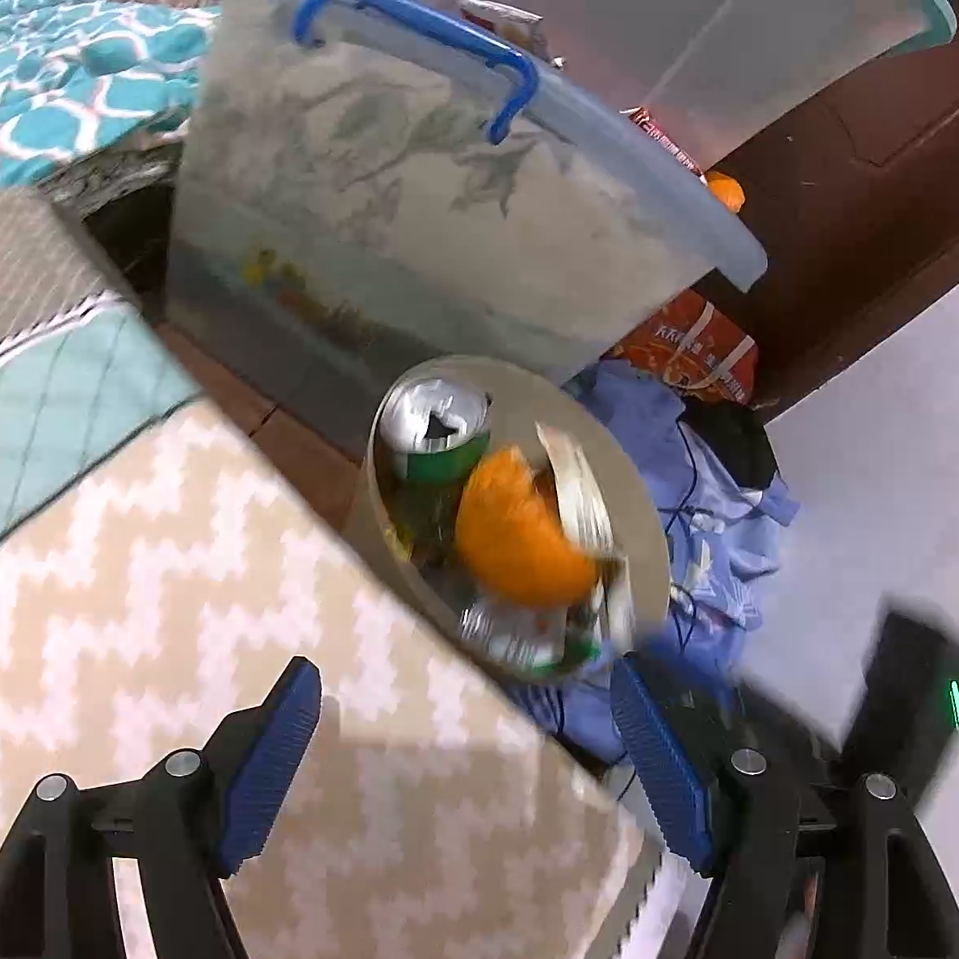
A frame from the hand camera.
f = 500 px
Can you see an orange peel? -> Yes
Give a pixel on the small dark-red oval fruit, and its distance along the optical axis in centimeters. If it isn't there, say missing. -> missing
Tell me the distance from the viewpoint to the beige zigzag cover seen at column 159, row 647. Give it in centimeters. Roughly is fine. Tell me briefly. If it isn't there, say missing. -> It's 13 cm away.
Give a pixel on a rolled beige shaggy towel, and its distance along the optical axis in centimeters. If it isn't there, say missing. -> missing
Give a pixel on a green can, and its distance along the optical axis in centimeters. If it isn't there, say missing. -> column 437, row 429, 24 cm
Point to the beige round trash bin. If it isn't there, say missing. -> column 631, row 485
